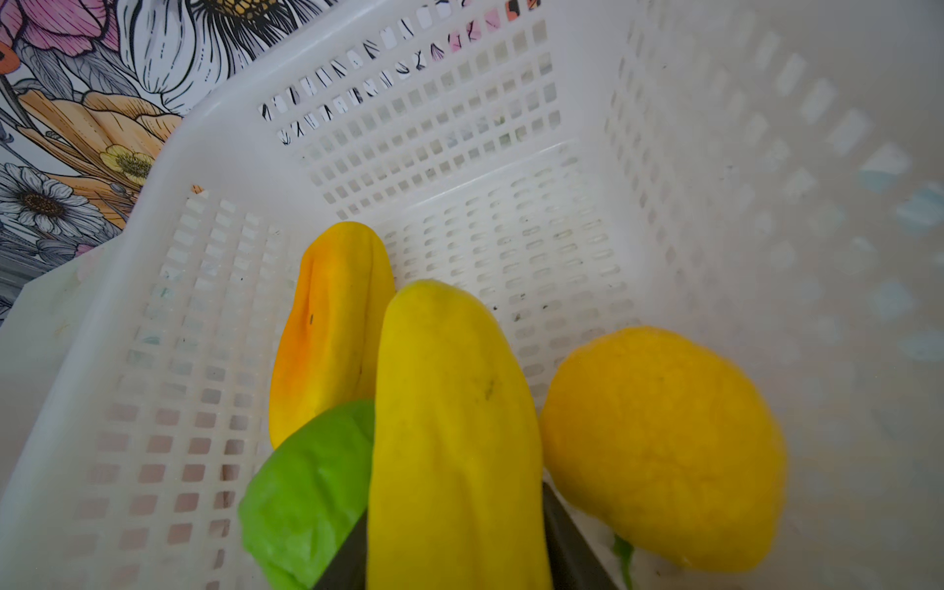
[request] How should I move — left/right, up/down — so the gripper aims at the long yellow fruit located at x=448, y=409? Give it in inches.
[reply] 0.1 inches left and 1.6 inches up
